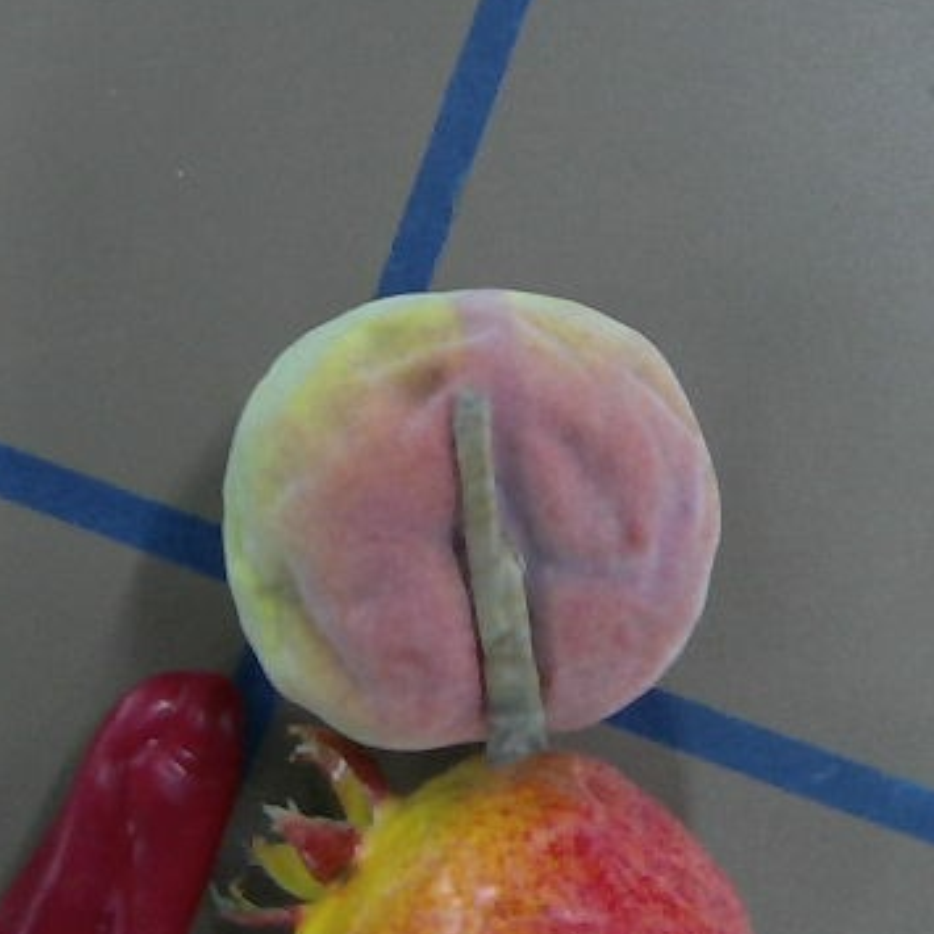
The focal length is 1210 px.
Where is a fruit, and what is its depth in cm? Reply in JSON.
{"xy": [343, 524], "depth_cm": 17.6}
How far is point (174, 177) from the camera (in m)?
0.25
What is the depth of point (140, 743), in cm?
21.3
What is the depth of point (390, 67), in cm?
25.2
